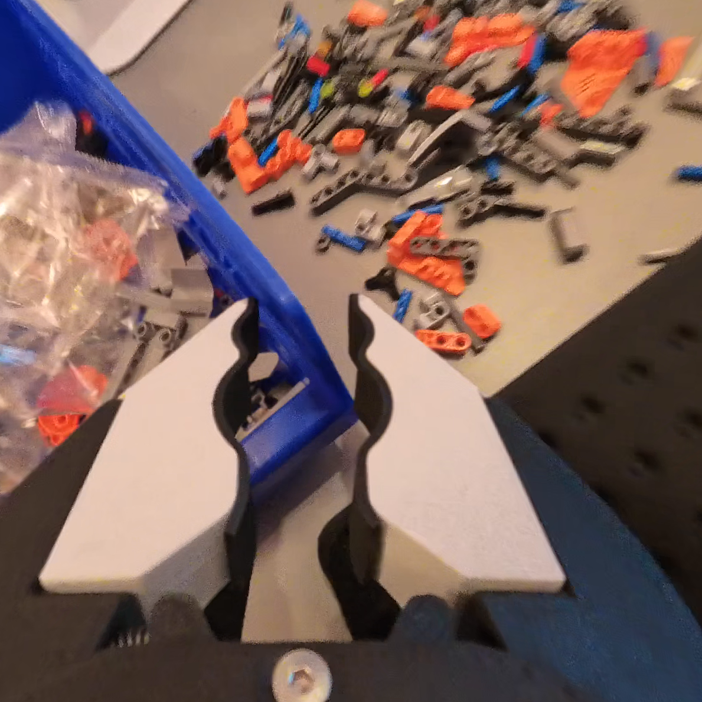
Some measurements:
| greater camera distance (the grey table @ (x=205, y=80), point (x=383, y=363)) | grey table @ (x=205, y=80) |
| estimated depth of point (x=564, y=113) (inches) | 9 |
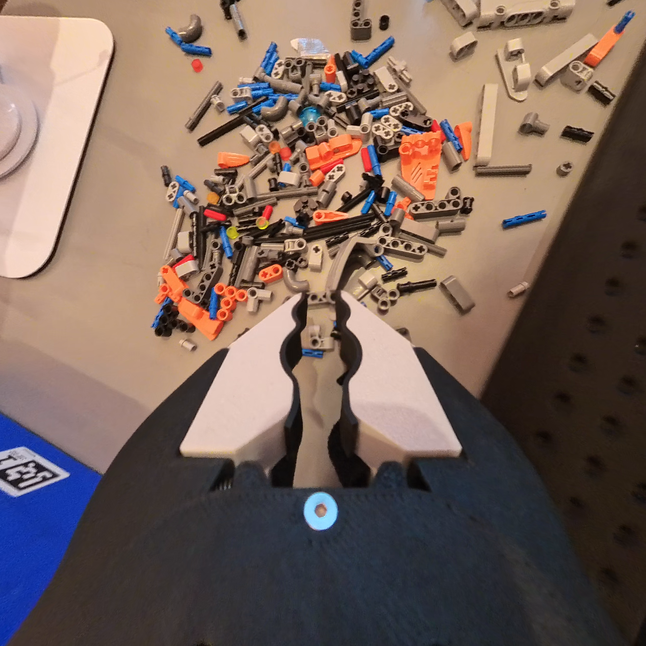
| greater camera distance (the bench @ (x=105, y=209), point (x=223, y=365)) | bench @ (x=105, y=209) |
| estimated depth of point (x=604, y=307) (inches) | 5 |
